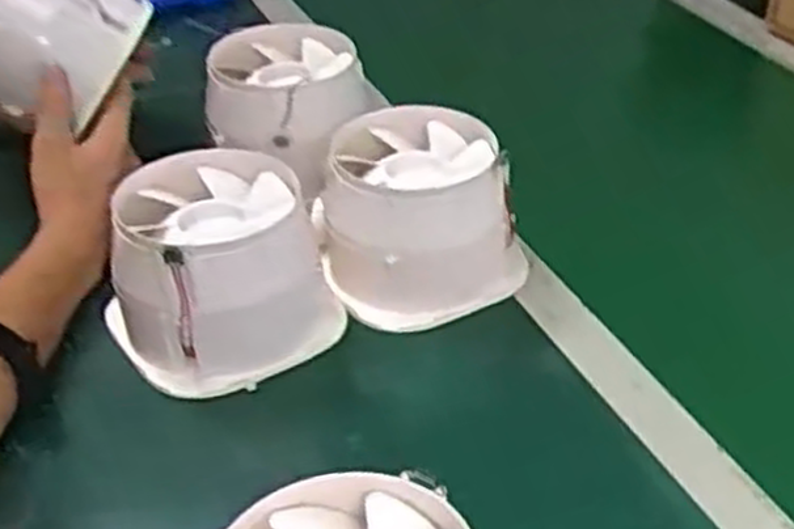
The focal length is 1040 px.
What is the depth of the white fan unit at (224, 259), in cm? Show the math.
Opposite edges: (221, 149), (221, 395)
Real span ≈ 16.7 cm
Apparent span = 395 − 149 = 246 px
Depth = focal length × real span ÷ apparent span = 1040 × 16.7 ÷ 246 = 70.6 cm
